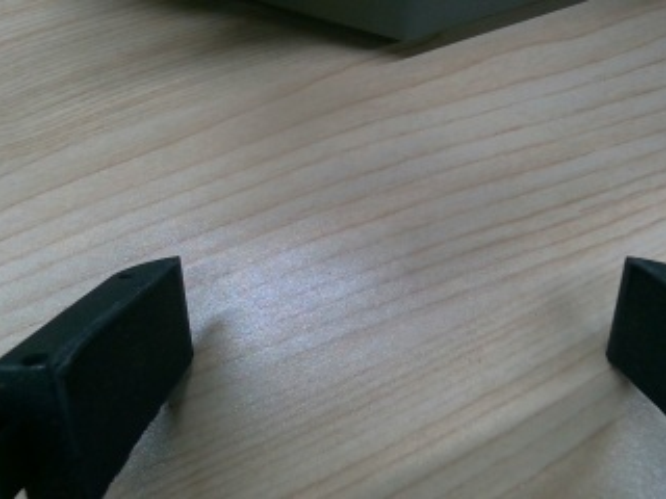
Comparing the point at (96, 181) and the point at (660, 396), the more distant object is the point at (96, 181).
The point at (408, 481) lies at roughly 8.9 cm from the camera.
Between the point at (652, 279) and the point at (546, 179), the one lying at greater depth is the point at (546, 179).
